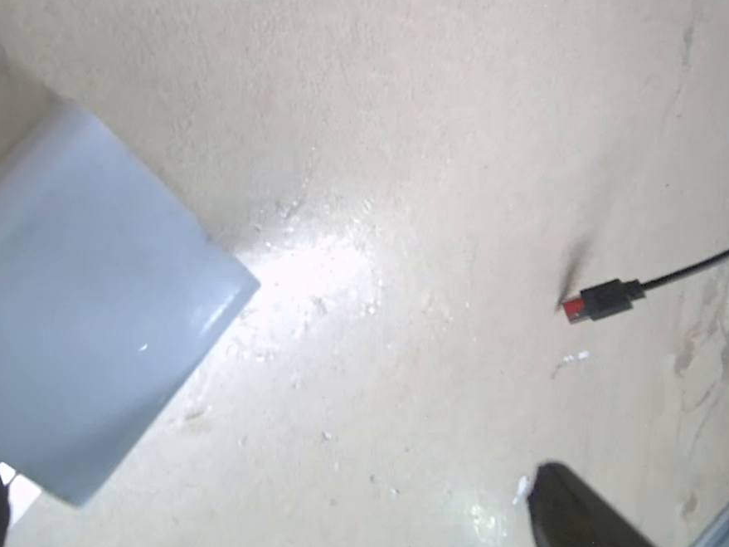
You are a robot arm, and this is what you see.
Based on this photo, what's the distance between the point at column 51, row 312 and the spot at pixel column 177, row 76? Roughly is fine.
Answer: 5 centimeters
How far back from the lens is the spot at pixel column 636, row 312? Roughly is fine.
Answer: 25 centimeters
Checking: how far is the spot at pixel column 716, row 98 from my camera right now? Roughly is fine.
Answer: 24 centimeters
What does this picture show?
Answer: A pale, scuffed surface with a smooth grey-blue object on the left and a black cable with a red-tipped connector on the right.
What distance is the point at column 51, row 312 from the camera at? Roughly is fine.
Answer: 9 centimeters
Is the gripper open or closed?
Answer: It looks open, though only parts of it seem to be visible at the edges.
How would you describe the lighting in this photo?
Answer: Bright, with a strong glare near the middle.
